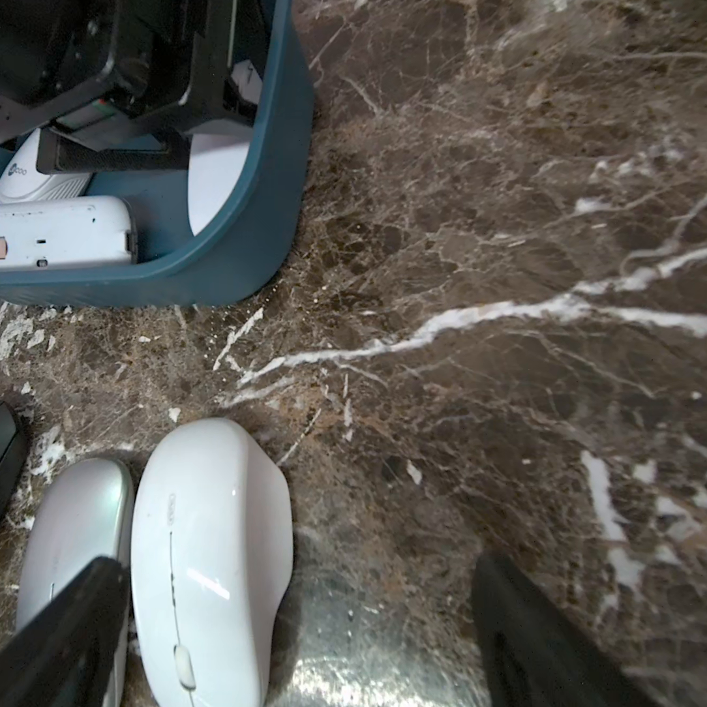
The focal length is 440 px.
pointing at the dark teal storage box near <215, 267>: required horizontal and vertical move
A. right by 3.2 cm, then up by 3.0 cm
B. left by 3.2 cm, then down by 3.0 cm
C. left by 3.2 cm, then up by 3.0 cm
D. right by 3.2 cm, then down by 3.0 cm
C
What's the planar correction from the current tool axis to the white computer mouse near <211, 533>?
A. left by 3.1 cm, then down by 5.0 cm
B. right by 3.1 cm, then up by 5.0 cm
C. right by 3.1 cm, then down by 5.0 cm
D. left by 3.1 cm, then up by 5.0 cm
A
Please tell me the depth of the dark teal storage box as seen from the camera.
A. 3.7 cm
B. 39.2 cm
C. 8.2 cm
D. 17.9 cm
D
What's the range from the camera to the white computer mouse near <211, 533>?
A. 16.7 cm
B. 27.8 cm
A
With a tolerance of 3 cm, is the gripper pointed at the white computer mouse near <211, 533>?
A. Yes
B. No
B
